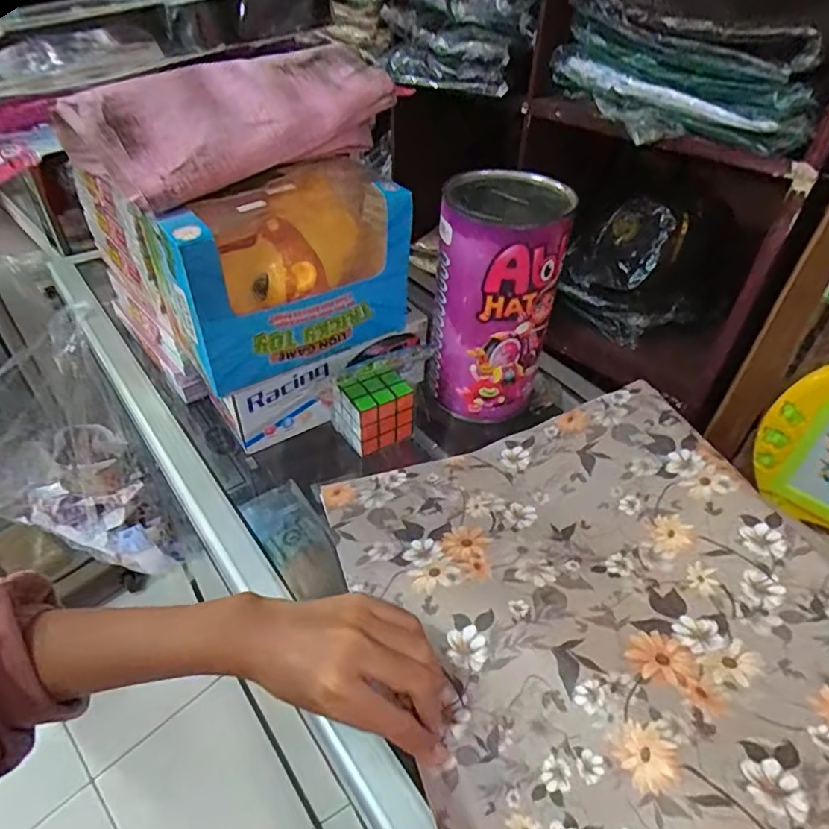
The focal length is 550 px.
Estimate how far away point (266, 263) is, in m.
0.39
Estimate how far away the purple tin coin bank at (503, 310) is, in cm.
48.4
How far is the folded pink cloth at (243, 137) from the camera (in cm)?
38.1
